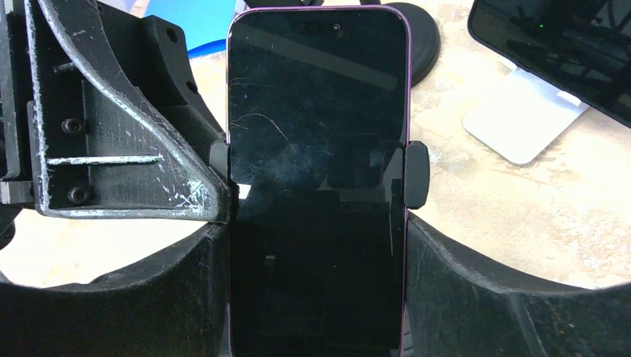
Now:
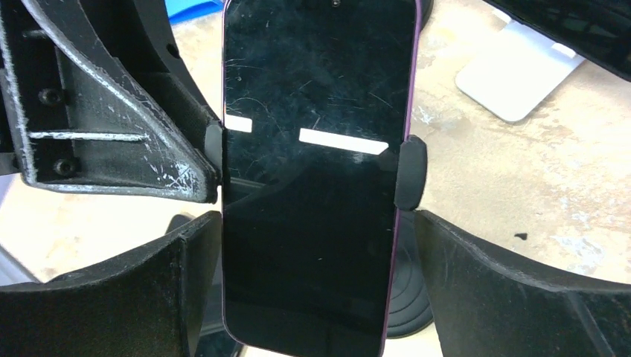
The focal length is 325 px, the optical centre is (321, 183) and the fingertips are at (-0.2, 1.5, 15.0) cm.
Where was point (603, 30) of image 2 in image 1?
[601, 75]
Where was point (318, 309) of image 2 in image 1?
out of view
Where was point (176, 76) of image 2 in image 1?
[194, 108]
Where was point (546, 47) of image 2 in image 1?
[551, 95]
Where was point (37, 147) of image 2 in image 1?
[54, 174]
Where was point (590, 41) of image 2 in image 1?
[588, 85]
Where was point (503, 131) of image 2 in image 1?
[510, 173]
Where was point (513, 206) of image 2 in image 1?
[522, 249]
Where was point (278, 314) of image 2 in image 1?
out of view
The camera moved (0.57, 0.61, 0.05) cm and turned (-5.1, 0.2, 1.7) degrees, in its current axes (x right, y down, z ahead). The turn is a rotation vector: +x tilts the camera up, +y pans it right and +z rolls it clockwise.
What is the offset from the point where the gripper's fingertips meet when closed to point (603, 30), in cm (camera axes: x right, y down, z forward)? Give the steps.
Same point in image 1: (601, 75)
Lens distortion: small
With the camera's turn undone = (601, 75) rotated by (5.1, -0.2, -1.7) degrees = (605, 34)
Parallax in y = 34 - 30 = 4 px, too small to triangulate
Depth by eye ≈ 19.7 cm
Right of the camera ≈ 17.4 cm
Down from the camera ≈ -9.4 cm
Offset = (right, down, depth) - fingertips = (17.4, -9.4, 19.7) - (-0.2, 1.5, 15.0) = (17.6, -10.9, 4.7) cm
Between the fingers? no
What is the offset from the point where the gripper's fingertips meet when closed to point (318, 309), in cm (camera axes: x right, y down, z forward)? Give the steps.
Same point in image 1: out of view, so can't triangulate
Depth by eye ≈ 13.0 cm
Right of the camera = (x - centre x) * depth / focal length = (318 - 321) * 13.0 / 325 = -0.1 cm
Down from the camera = (y - centre y) * depth / focal length = (309 - 183) * 13.0 / 325 = 5.0 cm
Offset = (right, down, depth) - fingertips = (-0.1, 5.0, 13.0) - (-0.2, 1.5, 15.0) = (0.1, 3.5, -2.0) cm
Between the fingers? maybe
